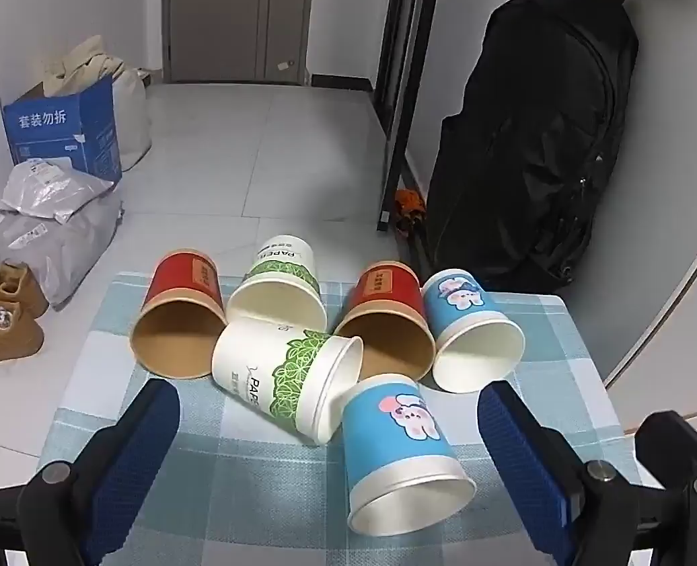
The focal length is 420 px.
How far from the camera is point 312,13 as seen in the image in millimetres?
1924

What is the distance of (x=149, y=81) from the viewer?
202.3 centimetres

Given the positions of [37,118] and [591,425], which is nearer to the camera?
[591,425]

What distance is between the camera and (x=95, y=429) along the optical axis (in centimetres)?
22.6

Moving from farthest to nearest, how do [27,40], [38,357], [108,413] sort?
[27,40] → [38,357] → [108,413]

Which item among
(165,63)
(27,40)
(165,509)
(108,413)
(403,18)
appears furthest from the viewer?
(165,63)

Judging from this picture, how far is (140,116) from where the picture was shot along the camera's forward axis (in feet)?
4.052

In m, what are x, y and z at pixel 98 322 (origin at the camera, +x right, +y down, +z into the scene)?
(-0.202, 0.033, 0.292)

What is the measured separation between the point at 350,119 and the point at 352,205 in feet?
2.586

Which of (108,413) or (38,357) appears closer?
(108,413)

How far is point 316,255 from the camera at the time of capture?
107.0cm

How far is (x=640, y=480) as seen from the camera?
0.239 meters

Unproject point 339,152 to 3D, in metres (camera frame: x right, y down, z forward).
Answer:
(-0.032, -0.509, 1.560)

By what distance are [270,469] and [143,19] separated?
242.2 cm

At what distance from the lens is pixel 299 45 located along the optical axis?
205.0cm

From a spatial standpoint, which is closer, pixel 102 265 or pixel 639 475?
pixel 639 475

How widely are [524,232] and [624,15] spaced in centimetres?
30.4

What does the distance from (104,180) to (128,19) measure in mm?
1241

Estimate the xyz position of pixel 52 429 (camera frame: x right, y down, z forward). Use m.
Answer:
(-0.199, 0.101, 0.216)

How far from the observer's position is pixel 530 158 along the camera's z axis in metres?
0.405

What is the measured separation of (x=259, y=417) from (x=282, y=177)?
3.918ft

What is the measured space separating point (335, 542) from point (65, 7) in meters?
1.714

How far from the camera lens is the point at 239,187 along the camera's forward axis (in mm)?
1272
